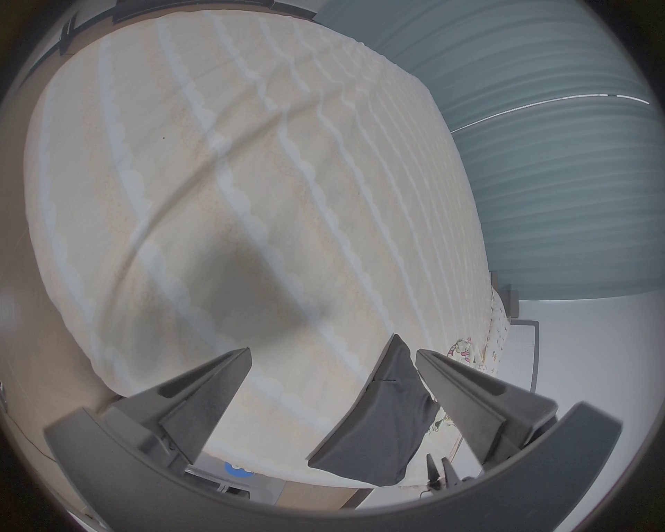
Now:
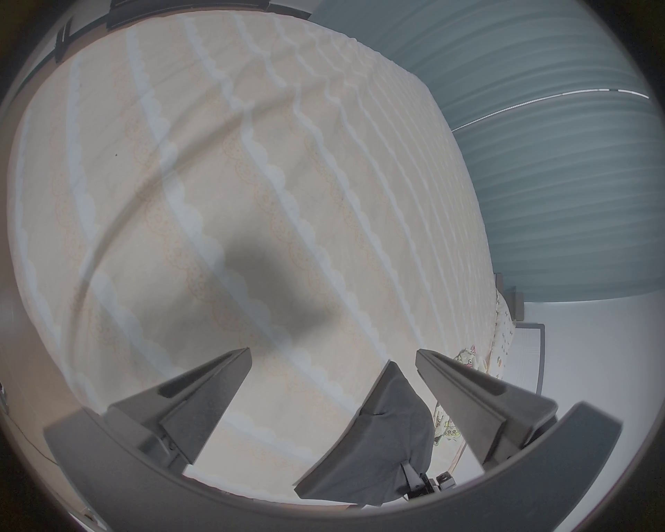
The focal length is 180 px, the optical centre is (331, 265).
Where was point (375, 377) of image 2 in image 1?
[385, 353]
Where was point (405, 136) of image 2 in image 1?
[409, 138]
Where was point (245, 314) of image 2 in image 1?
[283, 285]
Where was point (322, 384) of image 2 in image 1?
[342, 354]
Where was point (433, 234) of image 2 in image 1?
[433, 228]
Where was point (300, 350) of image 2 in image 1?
[326, 320]
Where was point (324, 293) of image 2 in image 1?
[345, 272]
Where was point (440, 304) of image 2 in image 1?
[439, 293]
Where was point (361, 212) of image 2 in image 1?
[374, 205]
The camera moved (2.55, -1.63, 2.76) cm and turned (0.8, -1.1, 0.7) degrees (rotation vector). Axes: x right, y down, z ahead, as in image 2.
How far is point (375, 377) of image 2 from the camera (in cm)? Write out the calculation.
Match in image 1: (385, 353)
Lens distortion: too large to triangulate
Estimated depth ≈ 20.2 cm
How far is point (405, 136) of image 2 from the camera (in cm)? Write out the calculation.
Match in image 1: (409, 138)
Lens distortion: too large to triangulate
Estimated depth ≈ 31.0 cm
